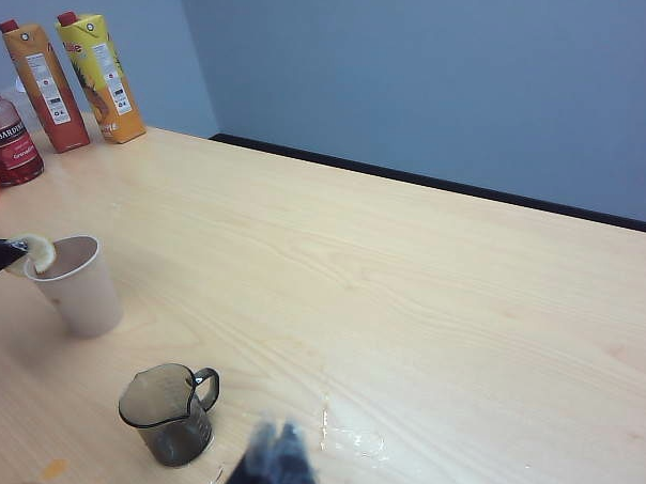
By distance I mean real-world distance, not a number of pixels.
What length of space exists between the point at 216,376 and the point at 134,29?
2.289 m

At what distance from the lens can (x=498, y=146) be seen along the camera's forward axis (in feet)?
5.882

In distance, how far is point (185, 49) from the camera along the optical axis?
249.6cm

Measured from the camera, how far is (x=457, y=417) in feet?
1.291

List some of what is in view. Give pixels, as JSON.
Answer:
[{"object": "smoky-grey handled beaker", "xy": [171, 414]}]

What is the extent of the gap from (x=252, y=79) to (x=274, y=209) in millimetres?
1870

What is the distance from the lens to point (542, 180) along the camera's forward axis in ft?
5.805

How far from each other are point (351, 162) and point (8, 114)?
1.606 meters

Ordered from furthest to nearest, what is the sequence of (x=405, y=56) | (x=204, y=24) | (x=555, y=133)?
(x=204, y=24)
(x=405, y=56)
(x=555, y=133)

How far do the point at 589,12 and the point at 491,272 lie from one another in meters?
1.230

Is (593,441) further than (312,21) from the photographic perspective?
No

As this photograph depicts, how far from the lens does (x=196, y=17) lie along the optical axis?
238.0cm

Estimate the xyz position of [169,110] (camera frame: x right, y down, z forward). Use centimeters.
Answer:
(-79.4, -68.1, 253.3)

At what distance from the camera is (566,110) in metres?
1.574

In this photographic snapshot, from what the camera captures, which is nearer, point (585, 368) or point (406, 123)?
point (585, 368)

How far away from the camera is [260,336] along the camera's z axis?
49.6cm

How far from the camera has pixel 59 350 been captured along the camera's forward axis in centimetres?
52.0

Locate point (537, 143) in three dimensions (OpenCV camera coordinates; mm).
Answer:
(747, -343, 1701)
